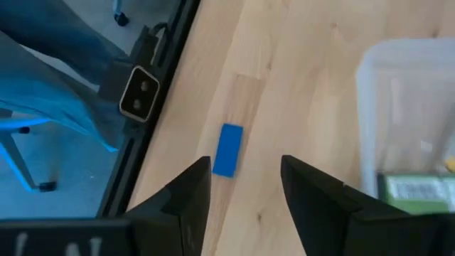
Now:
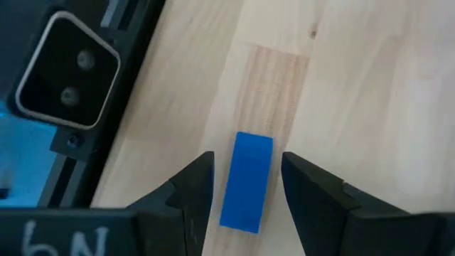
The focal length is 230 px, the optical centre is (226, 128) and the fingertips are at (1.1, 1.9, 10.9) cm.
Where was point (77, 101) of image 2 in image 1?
[139, 107]
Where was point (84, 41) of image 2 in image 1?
[144, 77]
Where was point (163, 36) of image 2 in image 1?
[183, 69]
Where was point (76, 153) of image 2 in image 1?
[136, 135]
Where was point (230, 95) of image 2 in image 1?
[220, 103]
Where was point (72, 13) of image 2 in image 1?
[140, 65]
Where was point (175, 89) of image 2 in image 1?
[189, 100]
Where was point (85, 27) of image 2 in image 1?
[145, 71]
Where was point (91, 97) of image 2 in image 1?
[145, 104]
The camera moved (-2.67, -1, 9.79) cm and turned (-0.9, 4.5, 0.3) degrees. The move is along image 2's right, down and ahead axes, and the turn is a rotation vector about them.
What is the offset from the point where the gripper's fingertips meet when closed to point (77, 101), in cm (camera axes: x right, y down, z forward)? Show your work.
Same point in image 1: (139, 107)
Lens distortion: small
Corrected for the turn = (139, 107) rotated by (0.9, -4.5, -0.3) degrees = (117, 103)
Parallax in x = 117 - 77 = 40 px
Pixels from centre = 117 - 226 = -109 px
Depth = (focal length · move right - pixels from centre · move ahead) / parallax = (230 · (-2.67) - (-109) · 9.79) / 40 = (-614.1 - (-1067.11)) / 40 = 453.01 / 40 = 11.3 cm
Right of the camera = (x - centre x) · depth / focal length = (77 - 226) · 11.3 / 230 = -7.3 cm
Down from the camera = (y - centre y) · depth / focal length = (101 - 128) · 11.3 / 230 = -1.3 cm
Offset = (right, down, depth) - fingertips = (-7.3, -1.3, 11.3) - (1.1, 1.9, 10.9) = (-8.4, -3.2, 0.4) cm
Would the fingertips close on that exact spot? no
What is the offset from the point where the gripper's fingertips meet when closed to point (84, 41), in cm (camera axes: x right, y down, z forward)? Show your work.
Same point in image 1: (144, 77)
Lens distortion: small
Corrected for the turn = (144, 77) rotated by (0.9, -4.5, -0.3) degrees = (122, 72)
Parallax in x = 122 - 84 = 38 px
Pixels from centre = 122 - 226 = -104 px
Depth = (focal length · move right - pixels from centre · move ahead) / parallax = (230 · (-2.67) - (-104) · 9.79) / 38 = (-614.1 - (-1018.16)) / 38 = 404.06 / 38 = 10.6 cm
Right of the camera = (x - centre x) · depth / focal length = (84 - 226) · 10.6 / 230 = -6.5 cm
Down from the camera = (y - centre y) · depth / focal length = (41 - 128) · 10.6 / 230 = -4.0 cm
Offset = (right, down, depth) - fingertips = (-6.5, -4.0, 10.6) - (1.1, 1.9, 10.9) = (-7.6, -5.9, -0.3) cm
Would the fingertips close on that exact spot? no
